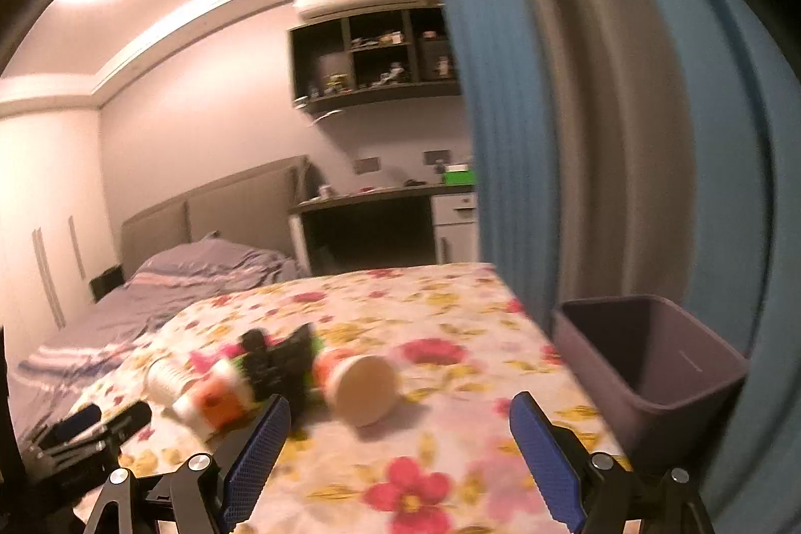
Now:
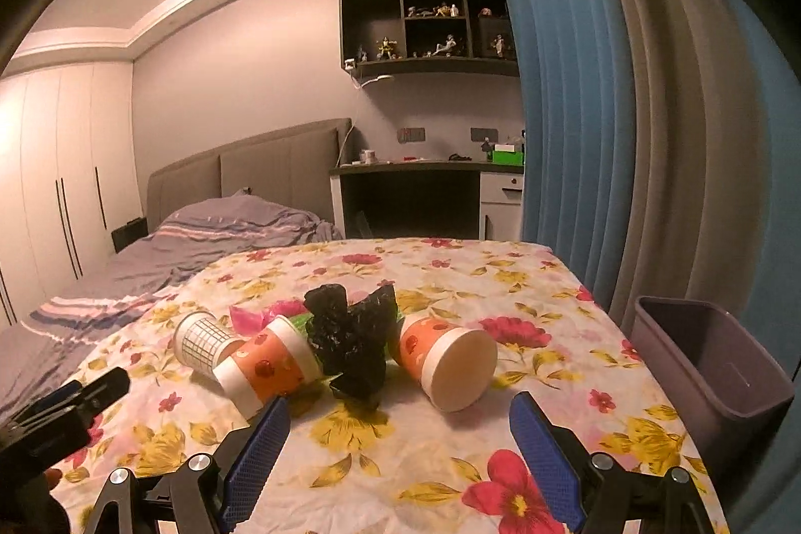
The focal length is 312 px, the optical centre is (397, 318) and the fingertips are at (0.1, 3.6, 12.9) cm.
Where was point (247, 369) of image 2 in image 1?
[197, 402]
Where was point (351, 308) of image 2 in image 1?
[272, 347]
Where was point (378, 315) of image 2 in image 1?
[293, 351]
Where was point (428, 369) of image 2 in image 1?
[330, 393]
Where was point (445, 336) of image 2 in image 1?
[341, 364]
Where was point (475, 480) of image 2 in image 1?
[374, 483]
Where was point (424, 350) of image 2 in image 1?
[326, 378]
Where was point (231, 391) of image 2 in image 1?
[188, 421]
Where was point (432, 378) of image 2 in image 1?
[336, 400]
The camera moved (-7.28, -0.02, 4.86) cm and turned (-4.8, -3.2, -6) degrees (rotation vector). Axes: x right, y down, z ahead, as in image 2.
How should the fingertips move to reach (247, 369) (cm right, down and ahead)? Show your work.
In image 1: (197, 402)
Lens distortion: too large to triangulate
Estimated depth ≈ 22.7 cm
Right of the camera ≈ -12.1 cm
Down from the camera ≈ 4.1 cm
Offset = (right, down, depth) - fingertips = (-12.1, 4.1, 22.7) - (0.1, 3.6, 12.9) = (-12.2, 0.5, 9.8) cm
Between the fingers? no
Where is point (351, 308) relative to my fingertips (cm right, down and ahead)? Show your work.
In image 1: (272, 347)
Lens distortion: too large to triangulate
Estimated depth ≈ 26.1 cm
Right of the camera = (x - centre x) * depth / focal length = (351 - 397) * 26.1 / 312 = -3.8 cm
Down from the camera = (y - centre y) * depth / focal length = (308 - 318) * 26.1 / 312 = -0.8 cm
Offset = (right, down, depth) - fingertips = (-3.8, -0.8, 26.1) - (0.1, 3.6, 12.9) = (-3.9, -4.4, 13.2) cm
Between the fingers? no
